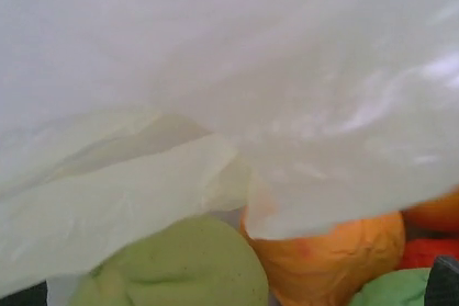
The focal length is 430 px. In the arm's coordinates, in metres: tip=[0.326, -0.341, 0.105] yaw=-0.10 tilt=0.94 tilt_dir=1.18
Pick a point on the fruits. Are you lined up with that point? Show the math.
Fruits: at (325, 263)
Where the gripper would land, going straight down: (187, 291)
Gap right in the image ~ 0.049 m
Gap up in the image ~ 0.010 m
Image right, in the arm's axes = (cos(yaw), sin(yaw)) = (cos(-0.10), sin(-0.10)) = (0.995, -0.100)
Image up, in the arm's axes = (-sin(yaw), cos(yaw)) = (0.100, 0.995)
Move = gap right * image right + gap up * image up = 0.049 * (0.995, -0.100) + 0.010 * (0.100, 0.995) = (0.050, 0.005) m
Goal = tip + move = (0.326, -0.341) + (0.050, 0.005) = (0.376, -0.336) m
Length of the move = sqrt(0.050**2 + 0.005**2) = 0.050 m
Lined up (within 0.02 m)? 0.050 >= 0.02, so no
